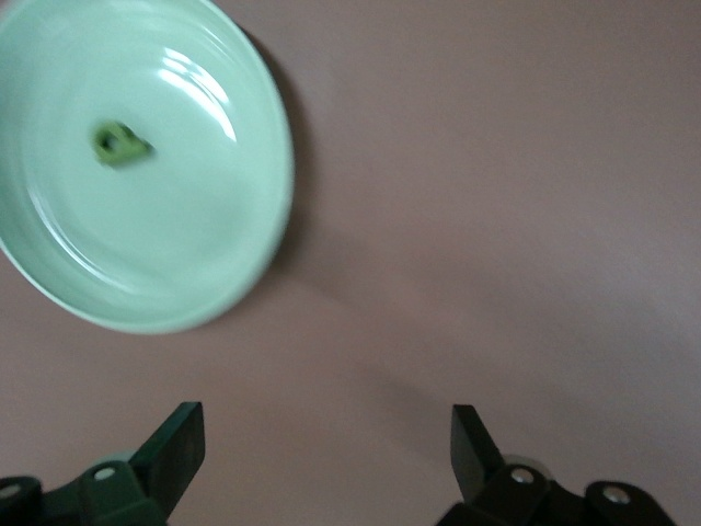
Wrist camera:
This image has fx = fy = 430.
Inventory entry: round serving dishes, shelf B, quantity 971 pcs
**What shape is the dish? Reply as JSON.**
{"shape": "round"}

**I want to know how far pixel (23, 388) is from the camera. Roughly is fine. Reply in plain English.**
Roughly 30 cm from the viewpoint.

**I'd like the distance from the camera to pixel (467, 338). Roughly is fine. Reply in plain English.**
Roughly 25 cm from the viewpoint.

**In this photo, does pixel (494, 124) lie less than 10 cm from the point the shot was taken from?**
No

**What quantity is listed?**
The listed quantity is 971 pcs.

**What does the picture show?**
A pale green dish with a small green object in it sits on a plain brownish-pink surface, with two dark gripper fingers at the bottom edge.

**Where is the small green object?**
In the dish

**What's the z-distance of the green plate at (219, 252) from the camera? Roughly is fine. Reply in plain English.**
26 cm or so.

